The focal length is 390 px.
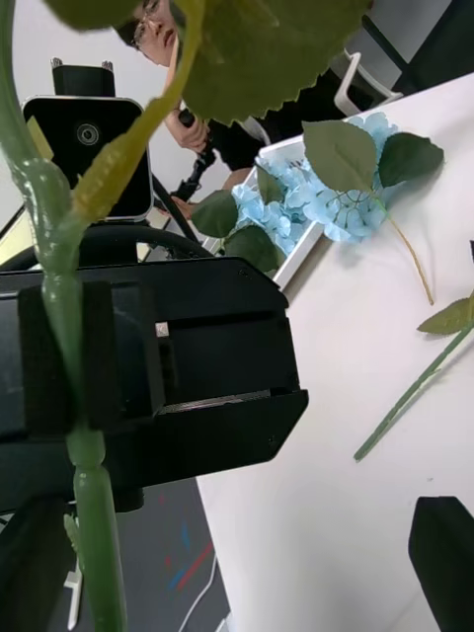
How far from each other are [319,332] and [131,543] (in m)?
2.276

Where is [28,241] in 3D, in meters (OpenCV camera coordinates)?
(-1.011, -0.377, 1.912)

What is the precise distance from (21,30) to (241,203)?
6.551 ft

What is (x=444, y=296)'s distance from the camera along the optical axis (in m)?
0.388

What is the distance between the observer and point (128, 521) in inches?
95.46

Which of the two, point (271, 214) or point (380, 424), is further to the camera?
point (271, 214)

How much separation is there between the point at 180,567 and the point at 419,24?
3.383 meters

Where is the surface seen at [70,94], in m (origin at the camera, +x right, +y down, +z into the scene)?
(-0.059, -0.082, 0.141)

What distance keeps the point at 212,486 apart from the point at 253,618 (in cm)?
18.8

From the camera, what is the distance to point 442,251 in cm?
42.1

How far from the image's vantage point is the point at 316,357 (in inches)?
19.98

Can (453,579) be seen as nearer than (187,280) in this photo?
Yes

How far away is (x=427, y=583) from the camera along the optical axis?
90mm

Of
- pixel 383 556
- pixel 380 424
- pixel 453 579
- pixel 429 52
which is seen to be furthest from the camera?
pixel 429 52

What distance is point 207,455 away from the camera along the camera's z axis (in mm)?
119

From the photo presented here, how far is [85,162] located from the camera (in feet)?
0.462

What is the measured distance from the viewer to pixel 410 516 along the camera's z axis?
0.998 ft

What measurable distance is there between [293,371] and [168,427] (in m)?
0.045

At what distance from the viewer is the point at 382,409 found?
380 millimetres

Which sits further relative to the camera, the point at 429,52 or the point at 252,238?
the point at 429,52

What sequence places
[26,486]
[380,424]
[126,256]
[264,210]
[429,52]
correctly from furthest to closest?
1. [429,52]
2. [264,210]
3. [380,424]
4. [126,256]
5. [26,486]

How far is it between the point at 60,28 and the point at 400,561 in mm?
2507

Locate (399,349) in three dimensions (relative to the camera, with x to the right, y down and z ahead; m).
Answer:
(0.173, 0.033, 0.401)
